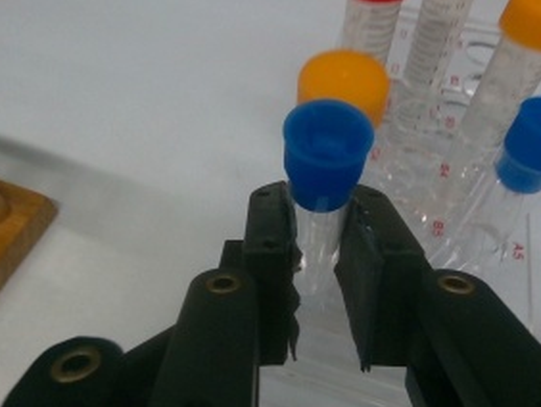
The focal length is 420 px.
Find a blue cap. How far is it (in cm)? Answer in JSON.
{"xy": [327, 127], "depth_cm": 6.6}
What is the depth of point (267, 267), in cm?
7.5
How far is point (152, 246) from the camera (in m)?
0.20
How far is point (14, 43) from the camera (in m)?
0.30
